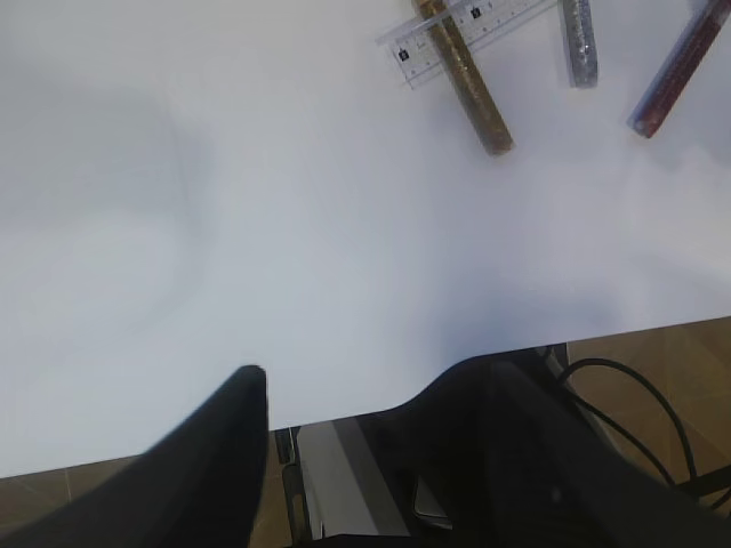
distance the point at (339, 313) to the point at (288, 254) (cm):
5
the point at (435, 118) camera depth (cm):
34
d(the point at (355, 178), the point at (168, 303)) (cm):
13
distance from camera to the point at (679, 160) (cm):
37
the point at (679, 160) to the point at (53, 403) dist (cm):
41
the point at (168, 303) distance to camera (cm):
32
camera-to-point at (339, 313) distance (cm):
34
